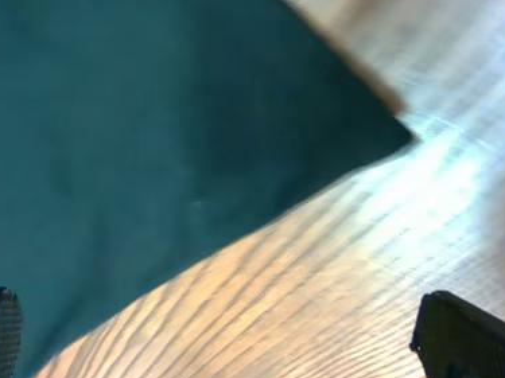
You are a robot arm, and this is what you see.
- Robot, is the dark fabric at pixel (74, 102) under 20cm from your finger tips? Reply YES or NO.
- YES
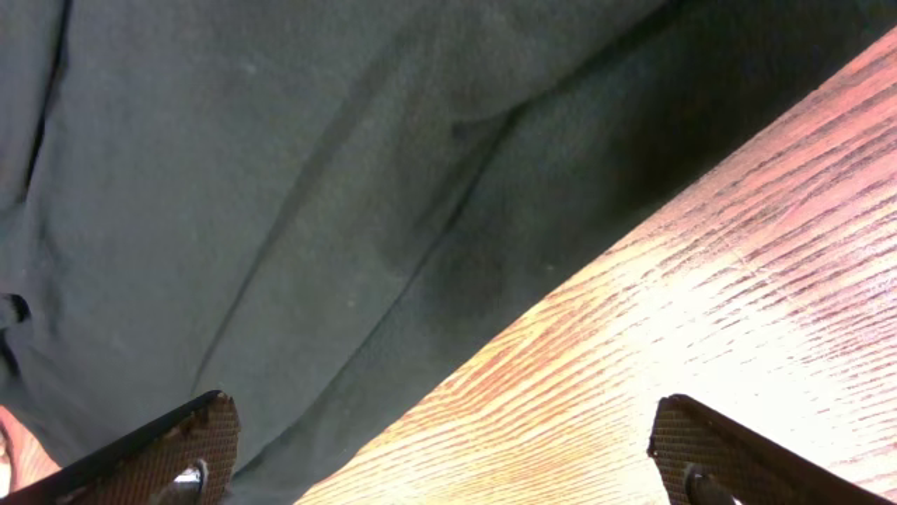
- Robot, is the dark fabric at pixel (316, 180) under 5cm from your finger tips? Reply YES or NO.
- NO
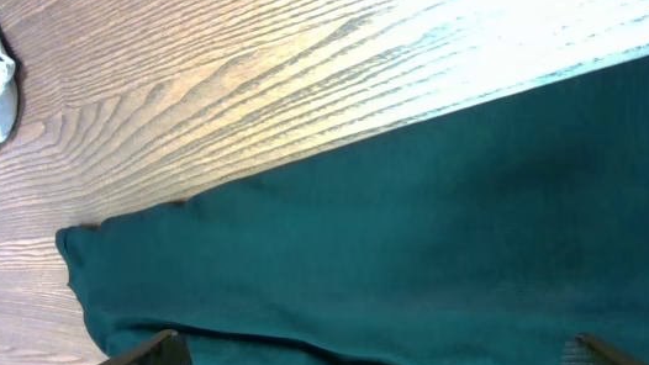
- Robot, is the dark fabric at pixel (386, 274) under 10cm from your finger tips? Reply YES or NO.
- NO
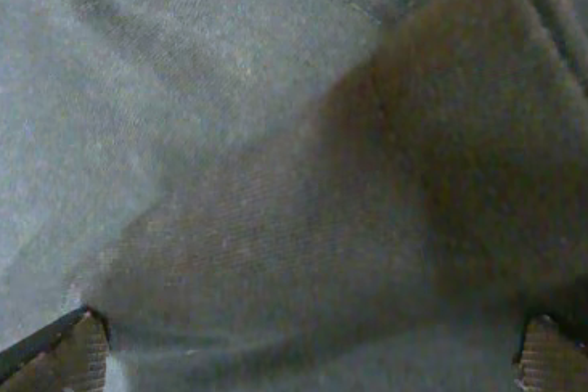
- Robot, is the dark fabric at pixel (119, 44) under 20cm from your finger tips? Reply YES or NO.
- YES
